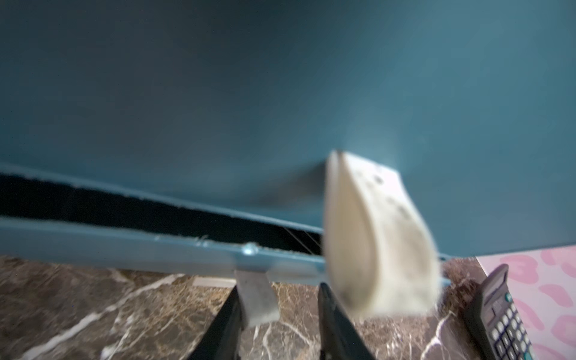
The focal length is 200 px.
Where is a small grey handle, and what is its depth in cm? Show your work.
Location: (256, 297)
Opposite edges: (239, 299), (274, 292)
Apparent span = sqrt((274 - 239)^2 + (299 - 292)^2) = 36 px
Physical span: about 1.5 cm
Distance from the camera = focal length * physical span / apparent span = 200 * 1.5 / 36 = 8.3 cm
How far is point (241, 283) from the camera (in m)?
0.09
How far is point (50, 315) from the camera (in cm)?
13.9
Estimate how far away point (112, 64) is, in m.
0.03
